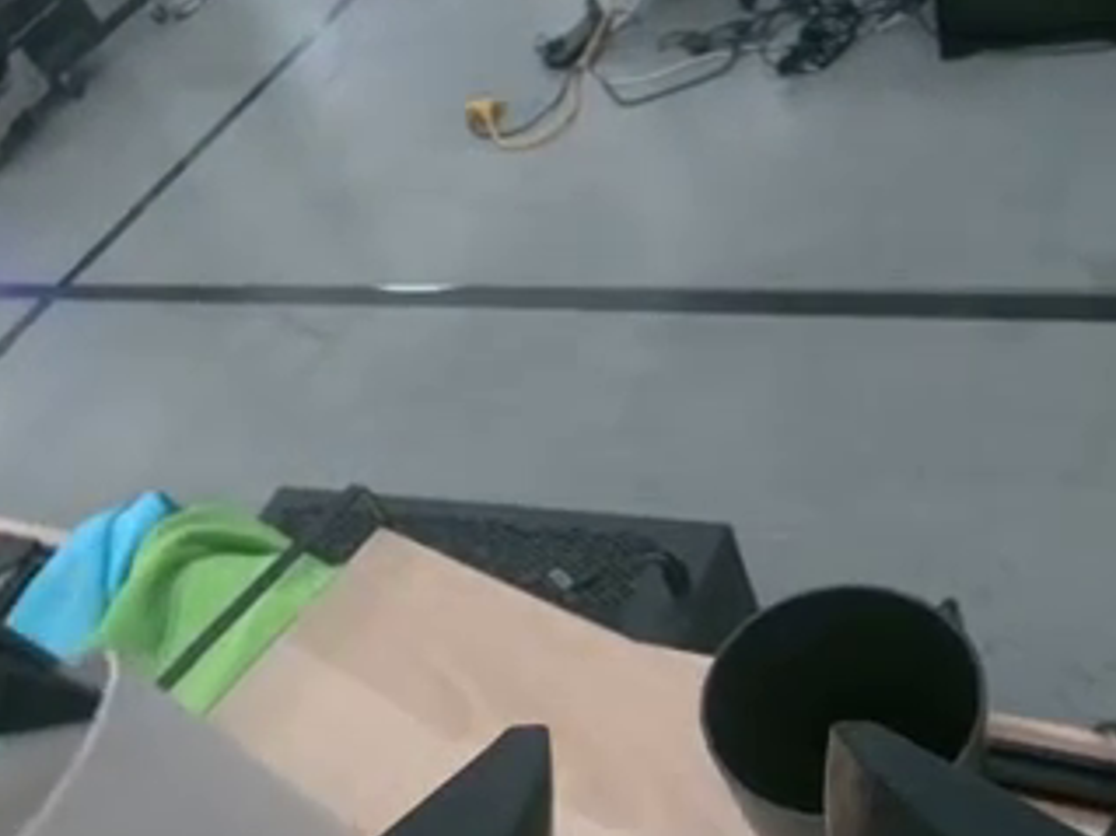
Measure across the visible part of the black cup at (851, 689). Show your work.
Real span ≈ 7.7 cm
Edges: (709, 737), (974, 649)
Apparent span = √((974 - 709)² + (737 - 649)²) = 279 px
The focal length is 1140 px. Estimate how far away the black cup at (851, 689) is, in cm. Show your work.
Depth = focal length · real span / apparent span = 1140 · 7.7 / 279 = 31.5 cm
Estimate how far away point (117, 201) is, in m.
3.85
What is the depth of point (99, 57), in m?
4.96
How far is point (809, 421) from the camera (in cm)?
203.5
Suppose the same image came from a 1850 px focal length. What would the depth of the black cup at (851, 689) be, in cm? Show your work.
Depth = focal length · real span / apparent span = 1850 · 7.7 / 279 = 51.1 cm
